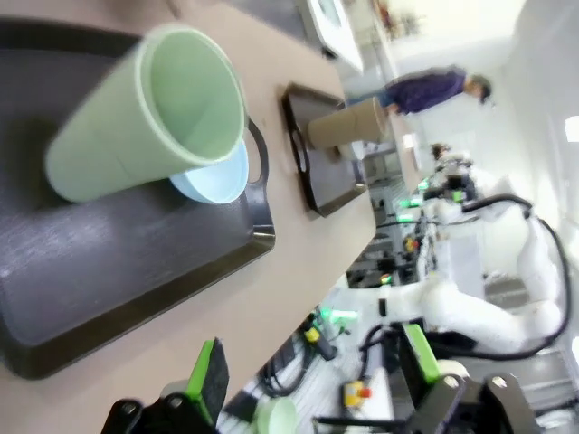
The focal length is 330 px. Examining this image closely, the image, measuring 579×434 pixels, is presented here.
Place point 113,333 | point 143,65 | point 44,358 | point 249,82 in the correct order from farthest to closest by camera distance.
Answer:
1. point 249,82
2. point 113,333
3. point 44,358
4. point 143,65

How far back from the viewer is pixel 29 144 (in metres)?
0.21

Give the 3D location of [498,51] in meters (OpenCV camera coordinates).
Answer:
(3.071, -2.509, 3.653)

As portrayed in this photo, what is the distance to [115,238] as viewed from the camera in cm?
28.0

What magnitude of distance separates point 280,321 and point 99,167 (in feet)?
1.29

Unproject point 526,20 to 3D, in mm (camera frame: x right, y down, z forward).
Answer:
(3057, -2609, 2843)

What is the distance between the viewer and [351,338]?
0.99m

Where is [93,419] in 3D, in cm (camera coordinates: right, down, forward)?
(-17.7, 17.9, 22.1)

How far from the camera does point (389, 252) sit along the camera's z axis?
264.9 centimetres

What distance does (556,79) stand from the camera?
266.1cm

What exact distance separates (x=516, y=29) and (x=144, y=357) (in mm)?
5240

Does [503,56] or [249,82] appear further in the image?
[503,56]

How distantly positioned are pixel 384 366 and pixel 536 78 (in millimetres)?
4088

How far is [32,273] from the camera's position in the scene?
20.2cm

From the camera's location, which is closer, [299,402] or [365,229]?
[299,402]

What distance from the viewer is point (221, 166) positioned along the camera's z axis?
350 millimetres

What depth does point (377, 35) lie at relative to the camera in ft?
11.32

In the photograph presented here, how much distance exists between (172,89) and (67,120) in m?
0.12

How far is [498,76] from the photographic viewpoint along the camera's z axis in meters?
4.18

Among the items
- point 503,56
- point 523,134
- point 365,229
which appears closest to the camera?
point 365,229

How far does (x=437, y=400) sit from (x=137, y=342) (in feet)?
0.95

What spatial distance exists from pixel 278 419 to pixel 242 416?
0.09 m

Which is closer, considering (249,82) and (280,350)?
(249,82)
